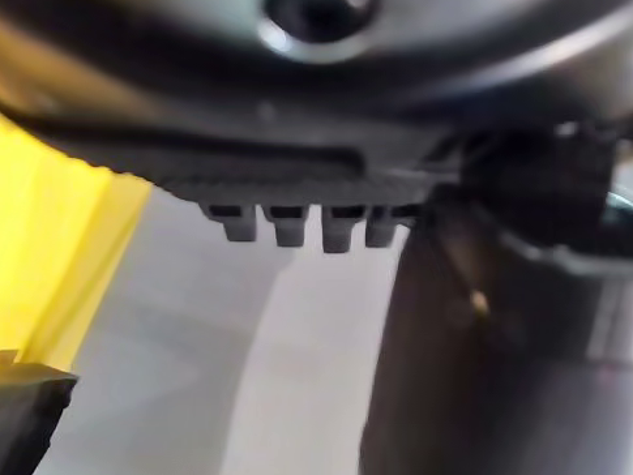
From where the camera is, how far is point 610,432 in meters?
0.043

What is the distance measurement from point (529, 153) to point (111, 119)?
0.053 meters

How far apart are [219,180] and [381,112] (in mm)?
29

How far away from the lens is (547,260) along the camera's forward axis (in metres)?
0.043

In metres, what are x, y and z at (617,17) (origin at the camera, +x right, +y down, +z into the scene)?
(0.030, -0.022, 0.040)

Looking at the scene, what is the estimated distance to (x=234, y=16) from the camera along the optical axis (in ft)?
0.147

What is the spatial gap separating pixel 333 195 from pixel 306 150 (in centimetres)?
1.6

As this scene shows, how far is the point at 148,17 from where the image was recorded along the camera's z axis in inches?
1.77

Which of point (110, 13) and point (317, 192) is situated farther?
point (317, 192)

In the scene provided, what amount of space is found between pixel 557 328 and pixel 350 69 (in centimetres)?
3.8

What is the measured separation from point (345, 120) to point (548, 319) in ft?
0.109

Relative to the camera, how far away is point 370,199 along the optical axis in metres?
0.069

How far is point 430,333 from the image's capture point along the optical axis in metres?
0.051

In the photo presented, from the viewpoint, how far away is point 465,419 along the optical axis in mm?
47

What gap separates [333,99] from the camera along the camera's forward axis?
4.8 centimetres

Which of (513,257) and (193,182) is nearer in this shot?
(513,257)

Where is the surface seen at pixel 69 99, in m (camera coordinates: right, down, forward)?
(-0.030, -0.017, 0.050)

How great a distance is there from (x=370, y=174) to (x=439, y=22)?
20 millimetres

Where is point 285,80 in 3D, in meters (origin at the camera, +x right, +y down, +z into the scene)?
(-0.004, -0.018, 0.048)

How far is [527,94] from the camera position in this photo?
0.150ft
